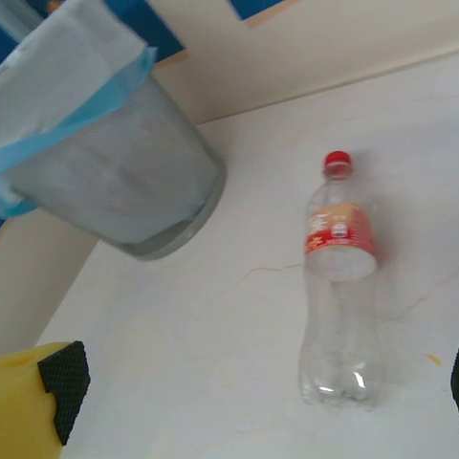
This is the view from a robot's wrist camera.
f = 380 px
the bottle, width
~5.9 centimetres.
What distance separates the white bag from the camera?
~35.4 centimetres.
